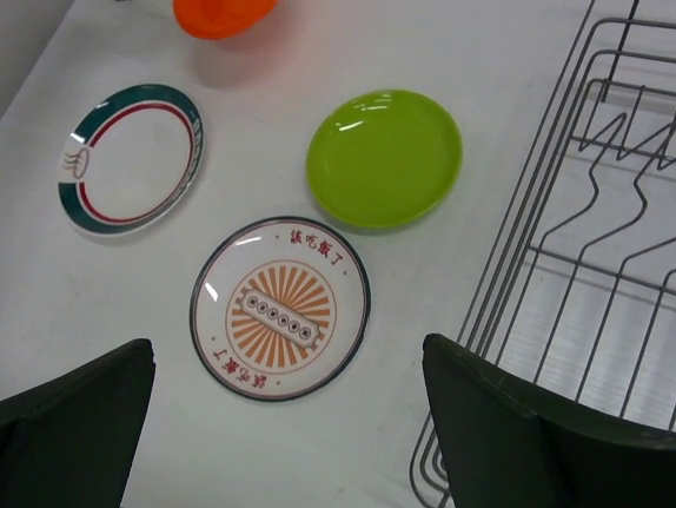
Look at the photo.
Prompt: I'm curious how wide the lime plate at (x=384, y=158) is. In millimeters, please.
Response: 151

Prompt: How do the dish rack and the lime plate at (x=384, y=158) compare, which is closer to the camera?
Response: dish rack

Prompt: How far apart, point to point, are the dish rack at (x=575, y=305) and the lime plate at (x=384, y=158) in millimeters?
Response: 219

